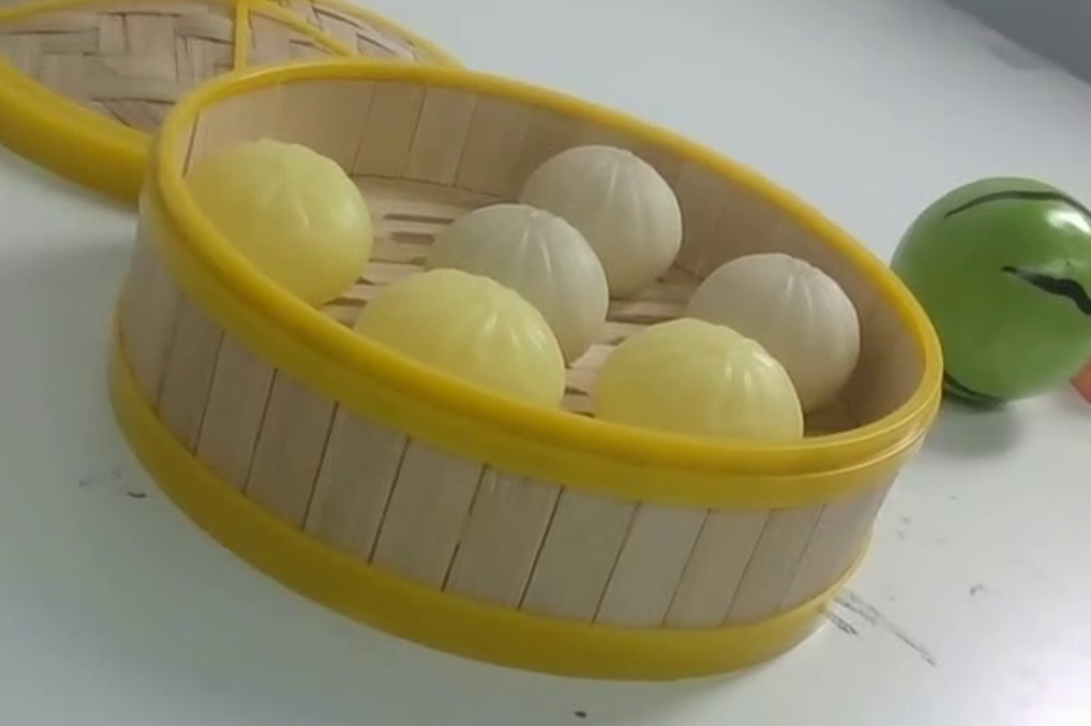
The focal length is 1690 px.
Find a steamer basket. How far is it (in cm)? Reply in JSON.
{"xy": [545, 537], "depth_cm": 38.6}
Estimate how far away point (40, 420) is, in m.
0.433
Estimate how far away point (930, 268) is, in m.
0.569
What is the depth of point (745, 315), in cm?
47.2
